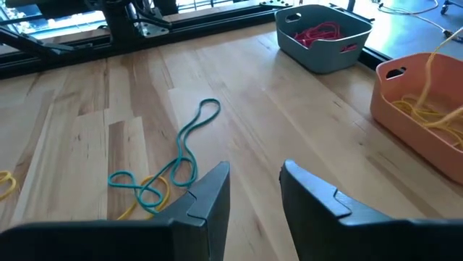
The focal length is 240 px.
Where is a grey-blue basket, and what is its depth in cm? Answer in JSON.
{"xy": [323, 58], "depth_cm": 34.9}
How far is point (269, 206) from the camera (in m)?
0.22
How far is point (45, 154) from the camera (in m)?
0.28
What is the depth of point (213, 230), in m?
0.06
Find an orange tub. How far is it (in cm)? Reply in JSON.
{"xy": [431, 144], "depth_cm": 22.5}
